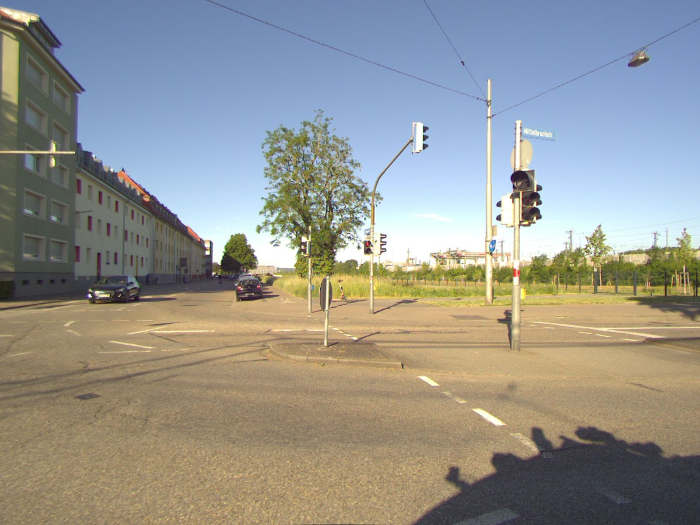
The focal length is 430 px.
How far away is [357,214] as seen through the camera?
43579 mm

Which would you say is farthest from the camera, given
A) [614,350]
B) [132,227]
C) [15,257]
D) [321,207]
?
[132,227]

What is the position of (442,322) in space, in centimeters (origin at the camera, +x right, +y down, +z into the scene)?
(279, 174, 1309)

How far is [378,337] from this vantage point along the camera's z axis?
28.4ft

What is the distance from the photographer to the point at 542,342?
888cm

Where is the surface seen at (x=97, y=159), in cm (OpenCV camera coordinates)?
(-2735, -1075, 4620)

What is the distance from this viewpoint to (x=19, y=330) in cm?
830

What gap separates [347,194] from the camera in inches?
1475

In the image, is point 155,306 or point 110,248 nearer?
point 155,306

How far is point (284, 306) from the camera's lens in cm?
1949

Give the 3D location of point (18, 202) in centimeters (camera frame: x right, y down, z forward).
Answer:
(-2135, -373, 2734)

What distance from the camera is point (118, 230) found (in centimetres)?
4979

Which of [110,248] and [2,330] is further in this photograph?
[110,248]

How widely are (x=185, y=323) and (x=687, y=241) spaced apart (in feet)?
154

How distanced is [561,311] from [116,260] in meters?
47.7

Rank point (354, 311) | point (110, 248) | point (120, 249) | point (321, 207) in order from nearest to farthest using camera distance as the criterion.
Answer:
point (354, 311), point (321, 207), point (110, 248), point (120, 249)

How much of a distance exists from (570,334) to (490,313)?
6.50 m

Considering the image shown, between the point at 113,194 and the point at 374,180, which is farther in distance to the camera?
the point at 113,194

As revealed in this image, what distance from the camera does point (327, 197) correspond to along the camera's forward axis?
40940 mm

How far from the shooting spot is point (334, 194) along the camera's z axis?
142 feet

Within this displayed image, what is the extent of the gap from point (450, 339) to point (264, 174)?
34.1 m

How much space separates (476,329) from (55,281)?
112ft

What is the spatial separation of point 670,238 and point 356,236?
30405 mm
